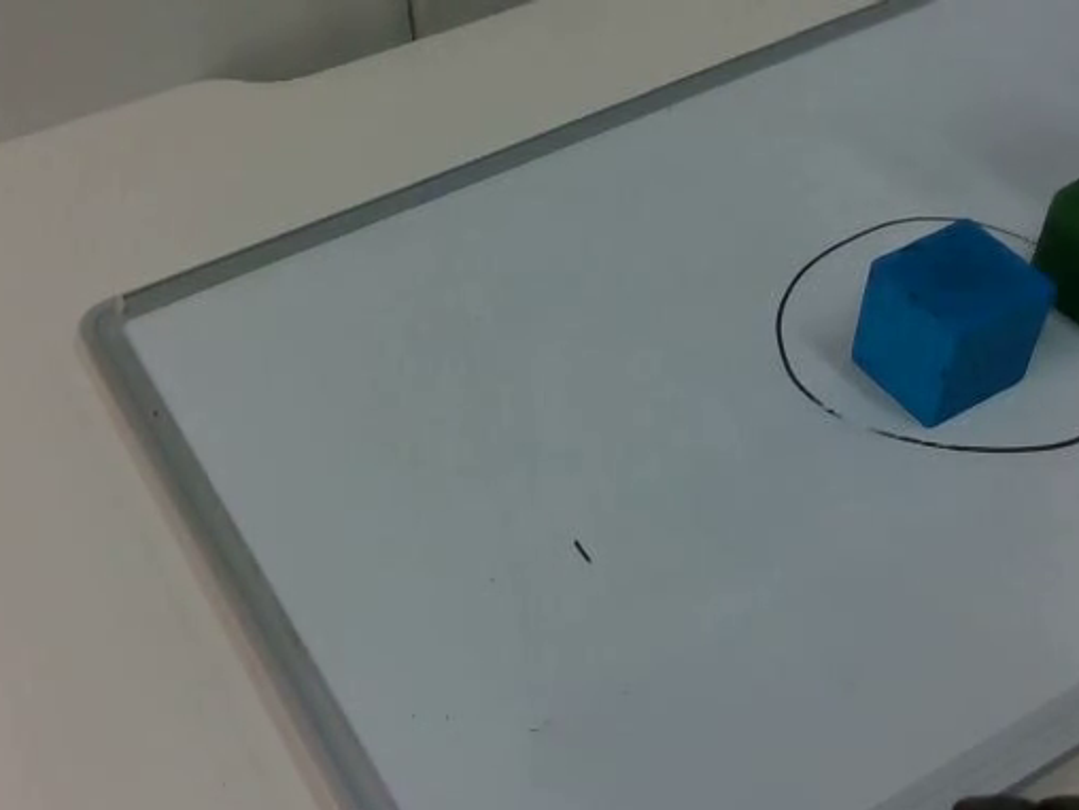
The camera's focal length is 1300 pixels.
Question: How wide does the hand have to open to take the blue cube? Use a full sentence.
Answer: To fit around the blue cube, the fingers should spread 7.5 cm.

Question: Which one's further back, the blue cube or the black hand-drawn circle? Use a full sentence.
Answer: Ranking the blue cube and the black hand-drawn circle by depth, the farther comes out as the black hand-drawn circle.

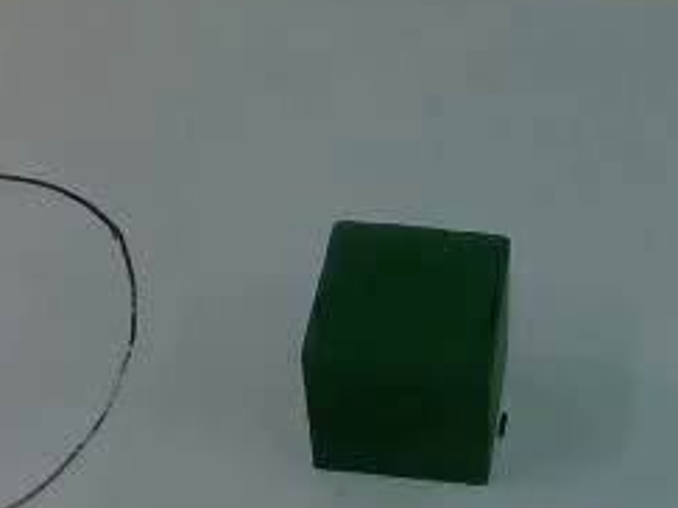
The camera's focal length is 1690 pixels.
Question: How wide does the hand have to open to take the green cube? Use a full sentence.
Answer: To fit around the green cube, the fingers should spread 5.1 cm.

